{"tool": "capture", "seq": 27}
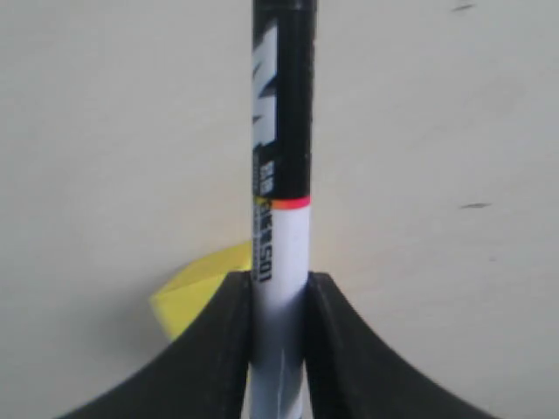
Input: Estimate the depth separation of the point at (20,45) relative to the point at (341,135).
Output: 3.9 cm
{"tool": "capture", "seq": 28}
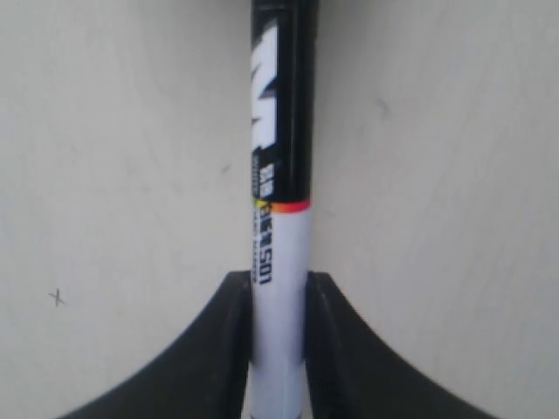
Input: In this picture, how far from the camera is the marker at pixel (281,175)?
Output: 9.3 cm
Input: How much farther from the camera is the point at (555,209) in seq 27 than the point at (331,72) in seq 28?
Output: 11.5 cm
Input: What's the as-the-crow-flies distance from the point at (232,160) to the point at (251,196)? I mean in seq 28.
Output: 1.3 cm
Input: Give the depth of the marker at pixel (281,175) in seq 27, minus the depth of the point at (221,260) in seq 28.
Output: -5.7 cm
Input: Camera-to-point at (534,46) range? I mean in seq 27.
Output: 21.7 cm
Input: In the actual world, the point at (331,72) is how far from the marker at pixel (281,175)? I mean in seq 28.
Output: 3.8 cm
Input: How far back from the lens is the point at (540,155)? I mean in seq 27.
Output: 22.7 cm
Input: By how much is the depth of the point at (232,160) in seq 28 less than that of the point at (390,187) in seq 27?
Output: 11.6 cm
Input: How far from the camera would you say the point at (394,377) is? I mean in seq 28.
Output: 7.0 cm
